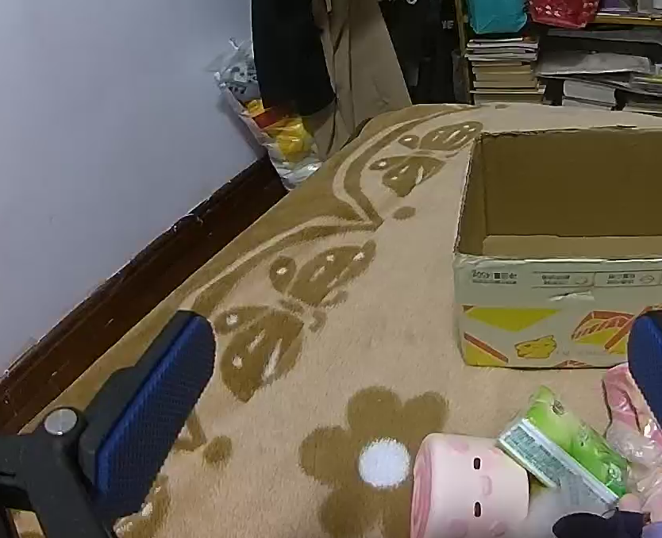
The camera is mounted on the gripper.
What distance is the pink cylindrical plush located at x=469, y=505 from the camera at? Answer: 8.4in.
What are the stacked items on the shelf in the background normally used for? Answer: Reading
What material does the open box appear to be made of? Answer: Cardboard
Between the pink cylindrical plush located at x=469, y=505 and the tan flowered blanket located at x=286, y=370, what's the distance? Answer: 7.8in.
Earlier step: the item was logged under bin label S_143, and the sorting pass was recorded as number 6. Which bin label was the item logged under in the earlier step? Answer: S_143
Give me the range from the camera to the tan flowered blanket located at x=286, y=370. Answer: 15.0in.
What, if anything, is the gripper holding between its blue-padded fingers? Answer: Nothing
